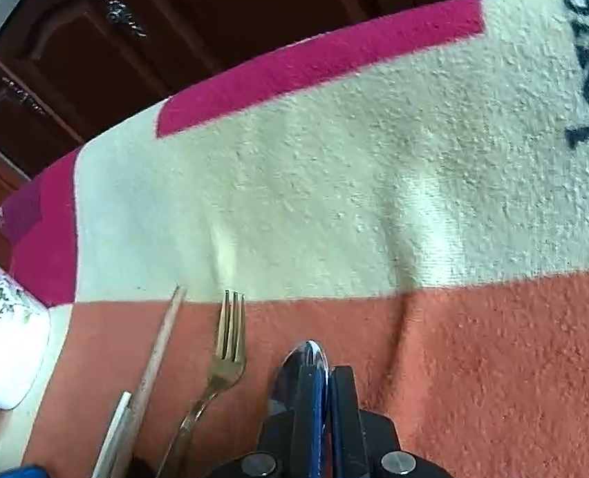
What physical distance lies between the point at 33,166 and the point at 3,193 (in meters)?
0.135

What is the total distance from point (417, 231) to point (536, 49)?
7.4 cm

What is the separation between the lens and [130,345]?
205 mm

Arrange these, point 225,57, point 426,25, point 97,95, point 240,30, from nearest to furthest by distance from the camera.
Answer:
1. point 426,25
2. point 240,30
3. point 225,57
4. point 97,95

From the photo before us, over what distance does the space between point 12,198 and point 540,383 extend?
446mm

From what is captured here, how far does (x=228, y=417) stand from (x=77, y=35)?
2.561 ft

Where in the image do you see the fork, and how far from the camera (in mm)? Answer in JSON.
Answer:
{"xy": [229, 334], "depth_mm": 170}

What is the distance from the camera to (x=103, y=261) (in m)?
0.244

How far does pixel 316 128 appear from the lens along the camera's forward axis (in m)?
0.160

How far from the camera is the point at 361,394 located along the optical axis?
127 mm

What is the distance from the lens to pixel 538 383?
0.098 m

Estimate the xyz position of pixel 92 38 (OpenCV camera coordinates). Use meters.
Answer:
(-0.373, -0.374, 0.659)

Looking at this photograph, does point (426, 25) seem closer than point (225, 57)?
Yes

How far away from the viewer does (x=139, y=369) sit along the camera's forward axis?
191 mm

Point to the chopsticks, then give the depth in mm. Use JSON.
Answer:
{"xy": [160, 355], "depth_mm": 187}

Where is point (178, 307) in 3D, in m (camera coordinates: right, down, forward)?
(-0.056, 0.032, 0.198)

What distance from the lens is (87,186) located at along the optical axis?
253 millimetres

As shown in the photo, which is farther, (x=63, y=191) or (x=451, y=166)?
(x=63, y=191)

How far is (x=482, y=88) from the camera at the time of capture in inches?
4.86
